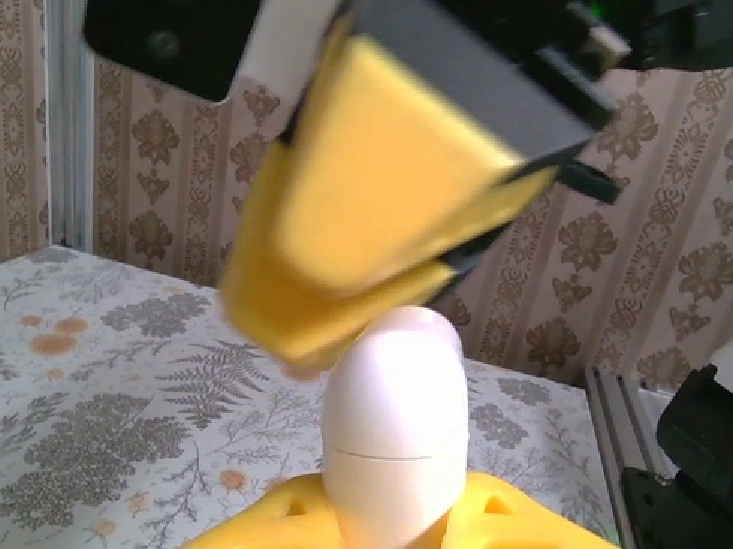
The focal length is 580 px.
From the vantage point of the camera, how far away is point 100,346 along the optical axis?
0.572m

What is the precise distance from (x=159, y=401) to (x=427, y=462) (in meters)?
0.478

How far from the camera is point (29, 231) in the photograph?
784 mm

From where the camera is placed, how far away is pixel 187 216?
2.633ft

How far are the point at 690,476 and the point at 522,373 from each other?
14.33 inches

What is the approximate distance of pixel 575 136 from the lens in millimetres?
115

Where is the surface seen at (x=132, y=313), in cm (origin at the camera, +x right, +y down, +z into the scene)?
(-25.8, 4.3, 64.7)

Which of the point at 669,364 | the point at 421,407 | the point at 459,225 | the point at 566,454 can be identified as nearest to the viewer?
the point at 421,407

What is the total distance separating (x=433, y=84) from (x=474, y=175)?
1.8 centimetres

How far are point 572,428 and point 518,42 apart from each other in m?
0.528

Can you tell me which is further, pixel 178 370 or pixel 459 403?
pixel 178 370

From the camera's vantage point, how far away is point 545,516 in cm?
7.4

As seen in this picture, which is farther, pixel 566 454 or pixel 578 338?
pixel 578 338

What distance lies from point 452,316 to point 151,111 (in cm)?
47.3

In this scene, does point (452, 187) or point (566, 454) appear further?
point (566, 454)

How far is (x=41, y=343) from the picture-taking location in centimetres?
55.9

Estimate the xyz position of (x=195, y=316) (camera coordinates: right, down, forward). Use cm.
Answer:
(-19.5, 4.8, 66.6)

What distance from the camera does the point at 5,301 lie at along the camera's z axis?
2.035ft

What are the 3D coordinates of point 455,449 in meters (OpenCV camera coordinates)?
(0.012, 0.024, 0.078)

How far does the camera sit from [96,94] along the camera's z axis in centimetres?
78.2

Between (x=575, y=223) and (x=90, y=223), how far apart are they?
65.4cm

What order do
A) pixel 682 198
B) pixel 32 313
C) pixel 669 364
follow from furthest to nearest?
pixel 669 364 > pixel 682 198 > pixel 32 313

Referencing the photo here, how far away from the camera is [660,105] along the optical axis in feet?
2.055
